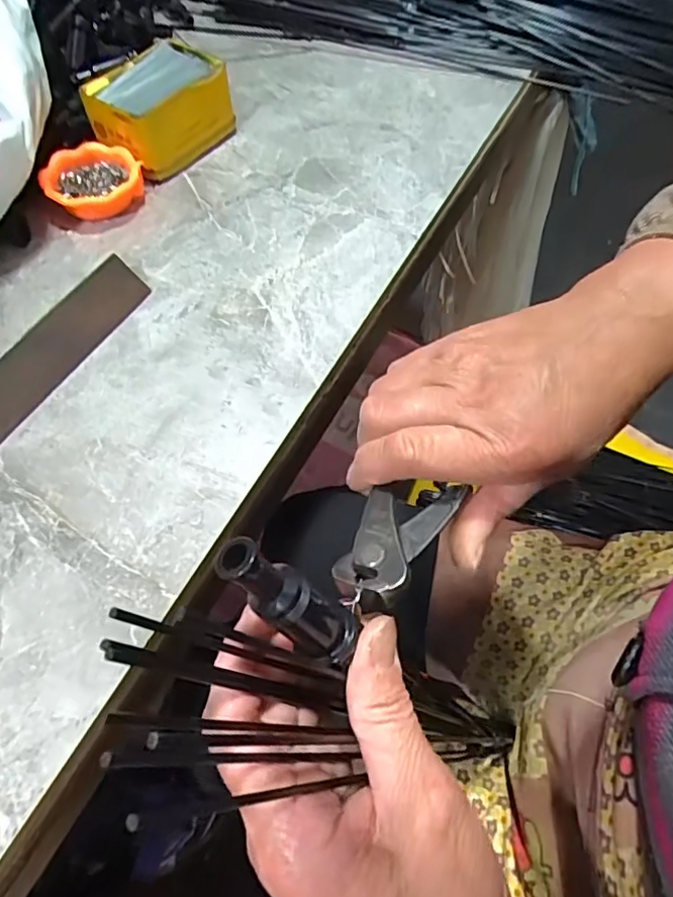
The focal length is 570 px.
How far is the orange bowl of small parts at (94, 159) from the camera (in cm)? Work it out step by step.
Edge pixels: (38, 181), (144, 181)
Real span ≈ 8.9 cm
Span in the image = 144 - 38 = 106 px
Distance = focal length × real span / span in the image = 570 × 8.9 / 106 = 47.9 cm
